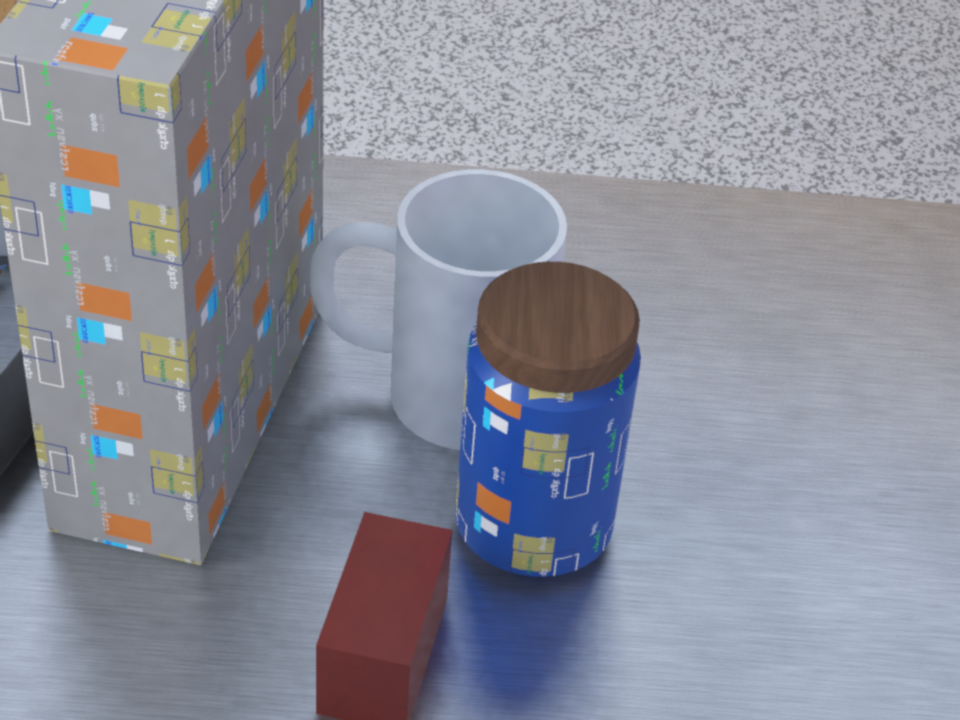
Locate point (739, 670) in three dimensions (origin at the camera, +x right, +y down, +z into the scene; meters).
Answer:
(0.098, 0.117, 0.703)

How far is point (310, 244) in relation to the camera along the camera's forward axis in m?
0.792

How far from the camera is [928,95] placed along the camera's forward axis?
80.83 inches

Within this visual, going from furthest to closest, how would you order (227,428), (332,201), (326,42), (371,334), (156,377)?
(326,42), (332,201), (371,334), (227,428), (156,377)

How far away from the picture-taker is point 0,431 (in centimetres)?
73.8

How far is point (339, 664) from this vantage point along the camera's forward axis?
654 mm

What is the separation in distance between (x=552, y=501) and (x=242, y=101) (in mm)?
185

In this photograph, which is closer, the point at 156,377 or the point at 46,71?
the point at 46,71

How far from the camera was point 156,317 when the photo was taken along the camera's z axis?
2.095ft

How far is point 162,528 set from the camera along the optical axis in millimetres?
714

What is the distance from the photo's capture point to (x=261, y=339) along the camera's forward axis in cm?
74.3

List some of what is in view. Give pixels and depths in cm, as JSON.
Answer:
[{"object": "jar", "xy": [546, 417], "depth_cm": 66.4}]

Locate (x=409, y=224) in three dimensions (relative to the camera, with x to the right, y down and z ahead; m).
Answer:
(-0.028, -0.055, 0.752)

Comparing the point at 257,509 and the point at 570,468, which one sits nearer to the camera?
the point at 570,468

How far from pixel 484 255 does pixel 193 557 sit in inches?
7.01

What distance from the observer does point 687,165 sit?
1.933 meters

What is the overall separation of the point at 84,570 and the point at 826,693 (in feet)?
0.938

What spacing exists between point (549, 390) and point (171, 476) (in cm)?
14.7
